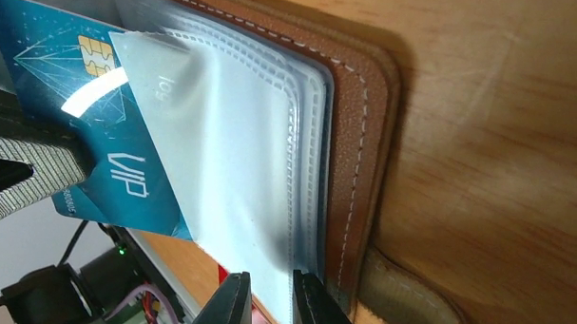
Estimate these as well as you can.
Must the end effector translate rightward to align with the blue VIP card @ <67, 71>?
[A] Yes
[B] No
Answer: [B] No
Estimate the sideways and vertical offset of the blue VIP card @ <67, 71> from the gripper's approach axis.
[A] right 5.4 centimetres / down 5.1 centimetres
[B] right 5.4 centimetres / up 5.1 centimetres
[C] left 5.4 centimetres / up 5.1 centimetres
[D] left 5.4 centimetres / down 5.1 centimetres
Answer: [C] left 5.4 centimetres / up 5.1 centimetres
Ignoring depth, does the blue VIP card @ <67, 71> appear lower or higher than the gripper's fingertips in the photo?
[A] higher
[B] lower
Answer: [A] higher
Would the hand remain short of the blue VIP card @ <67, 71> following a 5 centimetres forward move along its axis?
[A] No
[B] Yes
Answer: [A] No
